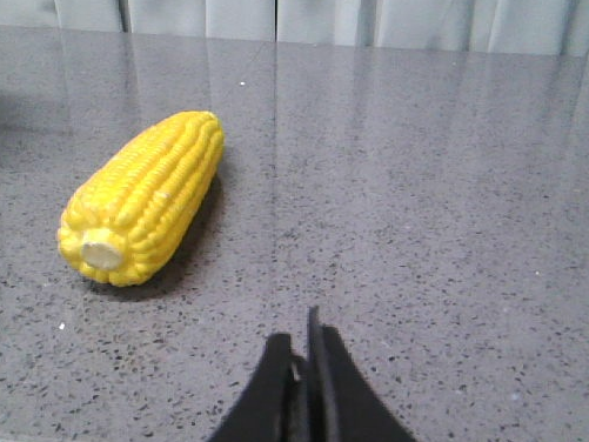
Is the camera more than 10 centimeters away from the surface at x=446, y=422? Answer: yes
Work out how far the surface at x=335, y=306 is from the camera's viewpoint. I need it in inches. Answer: 10.2 inches
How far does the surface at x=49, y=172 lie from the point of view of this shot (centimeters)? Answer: 37.4 centimeters
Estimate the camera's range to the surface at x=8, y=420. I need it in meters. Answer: 0.200 meters
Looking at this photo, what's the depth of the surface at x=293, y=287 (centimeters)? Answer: 27.1 centimeters
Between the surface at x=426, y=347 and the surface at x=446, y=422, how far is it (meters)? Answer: 0.039 meters
